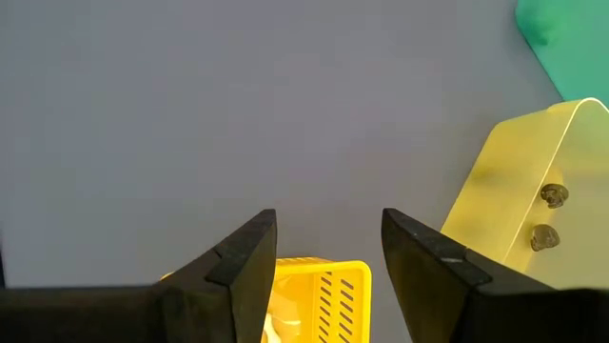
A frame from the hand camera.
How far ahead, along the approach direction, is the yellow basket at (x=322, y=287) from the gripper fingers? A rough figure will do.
around 8 centimetres
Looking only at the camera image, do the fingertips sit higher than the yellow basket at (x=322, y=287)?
yes
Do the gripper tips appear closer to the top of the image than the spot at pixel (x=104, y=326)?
yes
